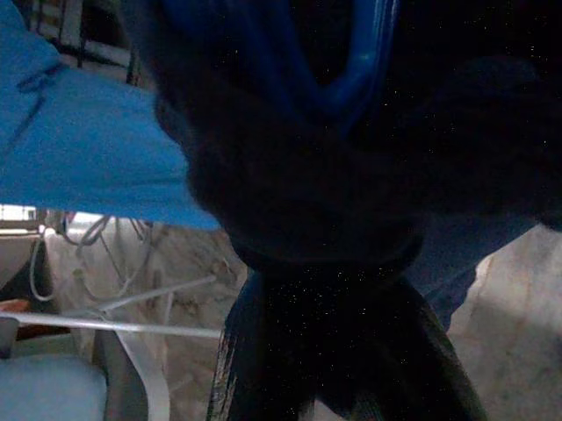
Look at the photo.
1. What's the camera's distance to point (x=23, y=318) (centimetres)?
78.1 cm.
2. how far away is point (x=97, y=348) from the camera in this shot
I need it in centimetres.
89.7 cm.
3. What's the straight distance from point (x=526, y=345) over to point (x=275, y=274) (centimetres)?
75.4 cm.
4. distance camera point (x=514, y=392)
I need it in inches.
25.5 in.
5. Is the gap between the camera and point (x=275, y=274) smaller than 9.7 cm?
Yes.
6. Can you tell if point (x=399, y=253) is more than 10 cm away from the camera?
No.
